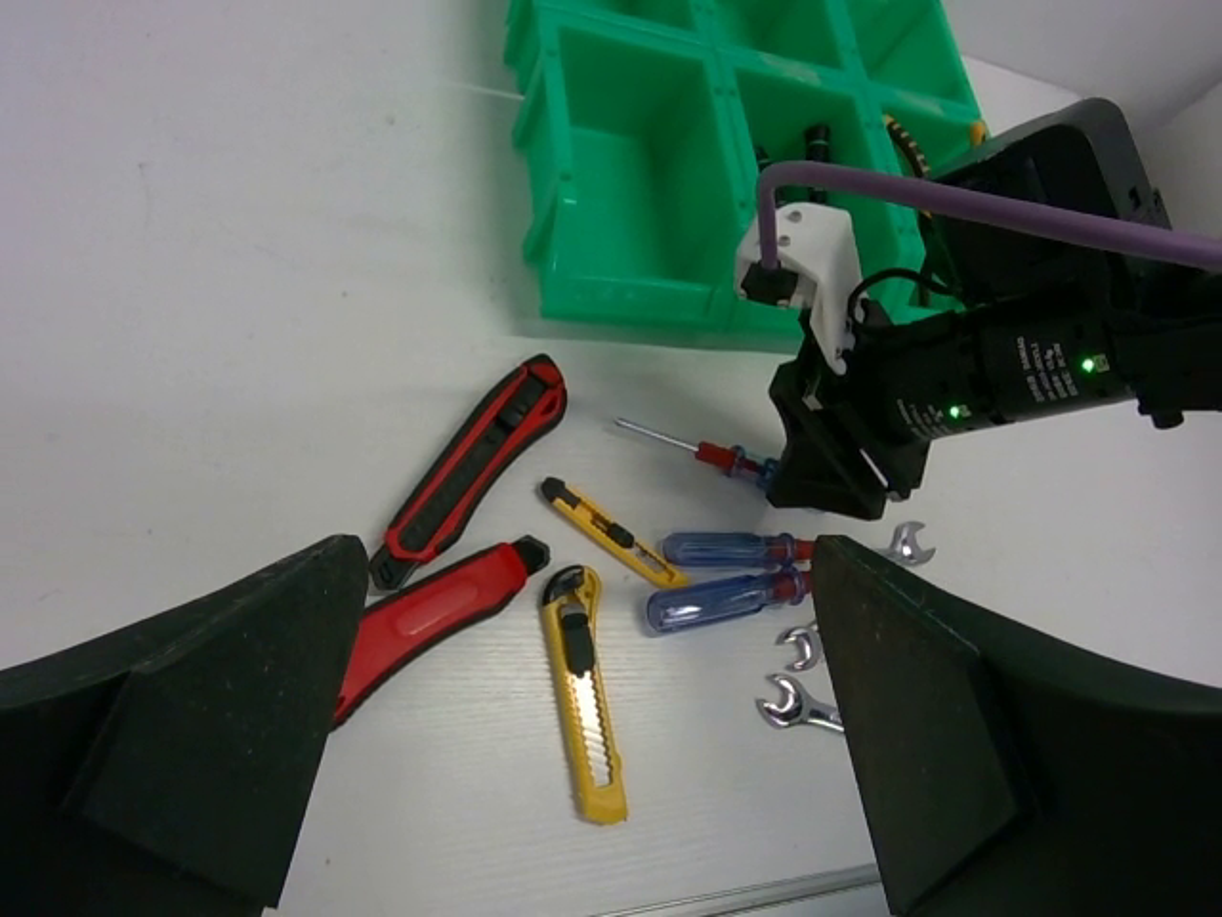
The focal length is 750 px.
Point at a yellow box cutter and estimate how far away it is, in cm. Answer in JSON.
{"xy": [569, 597], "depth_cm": 39.3}
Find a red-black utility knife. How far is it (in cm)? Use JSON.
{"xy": [527, 402], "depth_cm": 41.1}
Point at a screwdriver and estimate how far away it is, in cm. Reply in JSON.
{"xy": [732, 459], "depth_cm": 45.5}
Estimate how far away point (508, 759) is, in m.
0.360
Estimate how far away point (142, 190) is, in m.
0.389
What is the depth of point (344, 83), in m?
0.460
